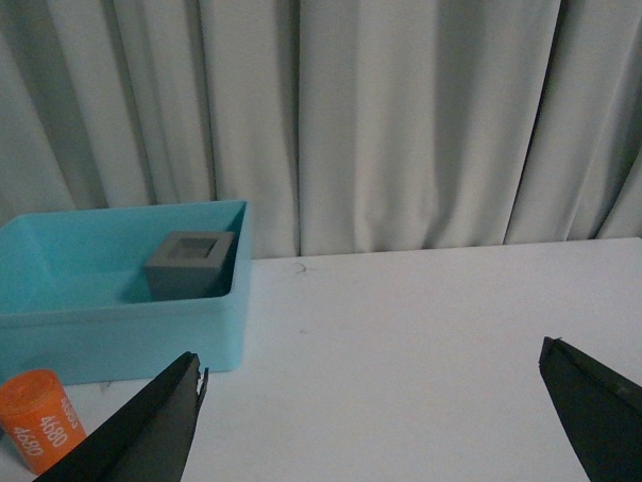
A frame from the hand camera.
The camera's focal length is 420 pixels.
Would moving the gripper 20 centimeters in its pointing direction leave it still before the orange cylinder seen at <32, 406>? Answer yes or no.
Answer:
No.
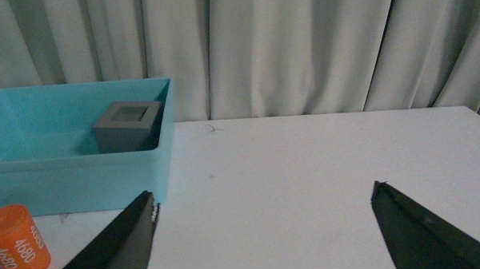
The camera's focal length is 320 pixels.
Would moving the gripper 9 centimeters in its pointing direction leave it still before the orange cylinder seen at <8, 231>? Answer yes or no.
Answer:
Yes.
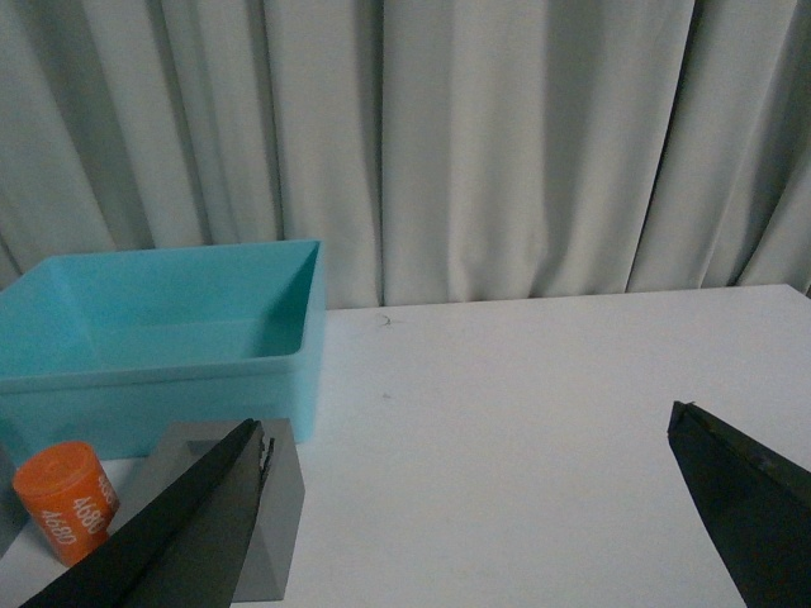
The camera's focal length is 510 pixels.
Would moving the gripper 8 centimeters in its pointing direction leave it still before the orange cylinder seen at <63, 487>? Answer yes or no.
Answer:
Yes.
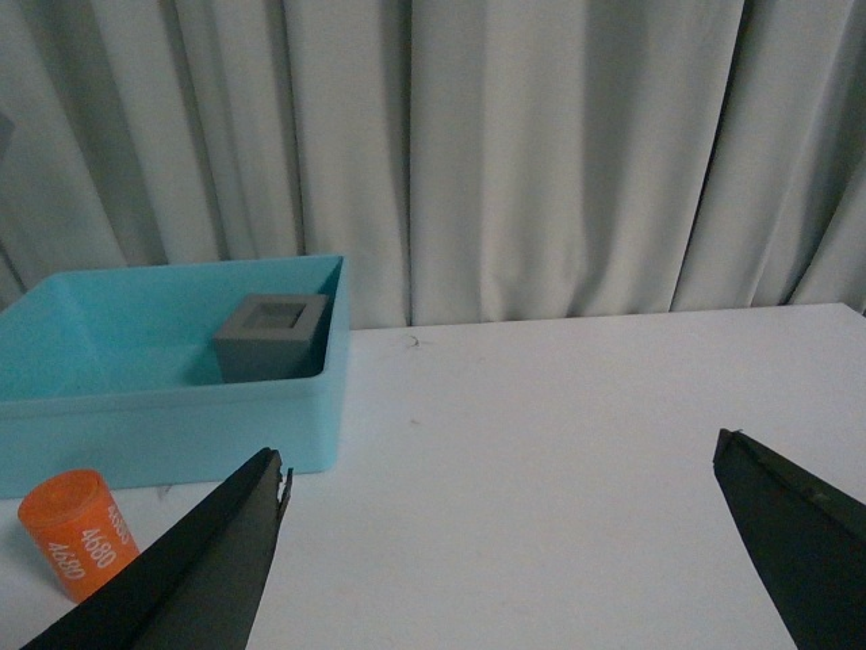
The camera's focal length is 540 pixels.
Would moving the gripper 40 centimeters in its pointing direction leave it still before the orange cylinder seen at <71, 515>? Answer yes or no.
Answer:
No.
